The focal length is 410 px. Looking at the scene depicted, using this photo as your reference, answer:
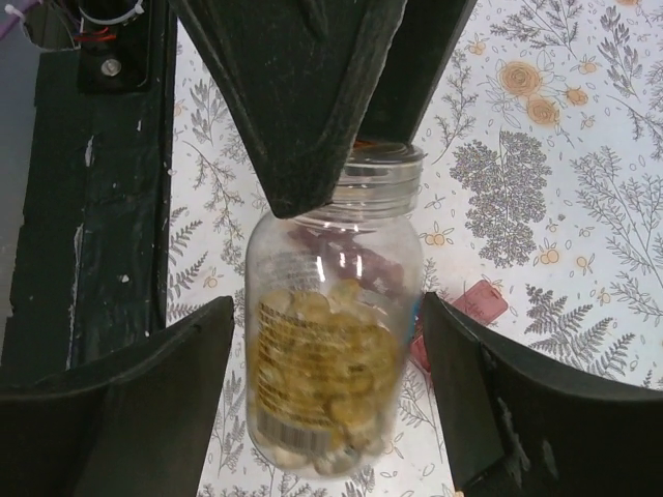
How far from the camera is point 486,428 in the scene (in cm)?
9.0

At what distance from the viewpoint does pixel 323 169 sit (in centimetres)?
8.0

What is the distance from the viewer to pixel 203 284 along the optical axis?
0.34 meters

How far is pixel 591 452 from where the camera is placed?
0.06 metres

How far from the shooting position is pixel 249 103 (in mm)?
80

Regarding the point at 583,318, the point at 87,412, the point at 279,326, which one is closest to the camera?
the point at 87,412

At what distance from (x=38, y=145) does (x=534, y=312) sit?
1.525 feet

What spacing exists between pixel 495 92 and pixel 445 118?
2.26 inches

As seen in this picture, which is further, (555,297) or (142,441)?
(555,297)

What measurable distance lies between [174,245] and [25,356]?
0.474ft

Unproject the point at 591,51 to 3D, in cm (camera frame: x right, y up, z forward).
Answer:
(25.6, 19.9, 39.7)

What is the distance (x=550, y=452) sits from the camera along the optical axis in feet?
0.21

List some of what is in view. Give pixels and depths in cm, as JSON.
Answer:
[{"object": "yellow pills", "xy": [315, 378], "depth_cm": 10.1}]

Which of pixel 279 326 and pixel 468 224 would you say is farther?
pixel 468 224

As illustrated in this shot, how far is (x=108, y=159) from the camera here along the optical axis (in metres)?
0.37

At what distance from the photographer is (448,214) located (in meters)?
0.35

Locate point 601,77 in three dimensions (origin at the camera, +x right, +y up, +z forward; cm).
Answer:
(26.0, 17.0, 38.8)

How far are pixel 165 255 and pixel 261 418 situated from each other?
0.27m
